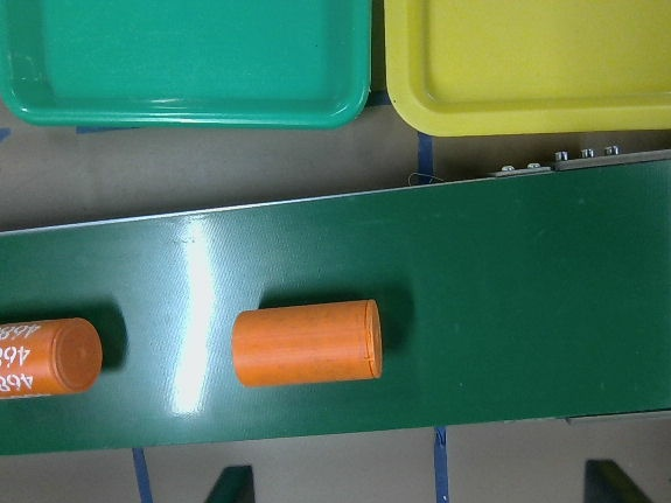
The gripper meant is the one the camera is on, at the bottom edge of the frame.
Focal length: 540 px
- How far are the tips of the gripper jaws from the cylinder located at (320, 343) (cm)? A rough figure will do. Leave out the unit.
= 15
